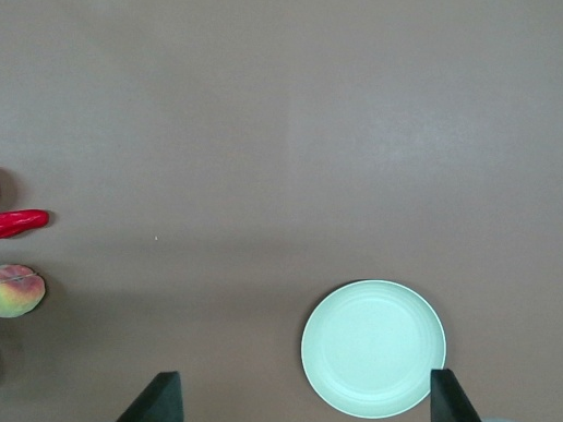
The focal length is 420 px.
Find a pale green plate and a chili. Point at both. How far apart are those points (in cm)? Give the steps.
Pale green plate: at (373, 339), depth ≈ 66.3 cm
Chili: at (6, 225), depth ≈ 62.2 cm
Gap across the image ≈ 57.9 cm
Depth gap = 66.3 - 62.2 = 4.1 cm
Distance = sqrt(gap across the image^2 + depth gap^2) = sqrt(57.9^2 + 4.1^2) = 58.0 cm
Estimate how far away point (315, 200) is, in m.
0.647
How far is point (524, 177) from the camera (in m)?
0.640
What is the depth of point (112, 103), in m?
0.635
